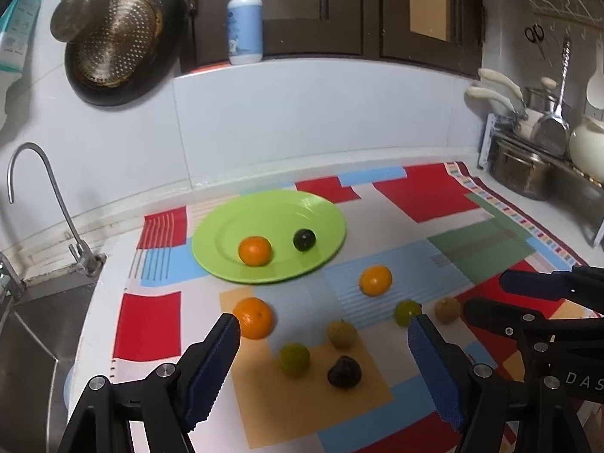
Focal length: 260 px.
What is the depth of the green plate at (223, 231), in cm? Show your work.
Real size: about 21.4 cm
Edge pixels: (191, 250), (345, 223)
Apparent size = sqrt((345 - 191)^2 + (250 - 223)^2) = 156 px
Distance = focal length * real size / apparent size = 260 * 21.4 / 156 = 35.7 cm
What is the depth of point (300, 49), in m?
0.40
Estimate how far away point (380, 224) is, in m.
0.40
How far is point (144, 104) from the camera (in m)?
0.31
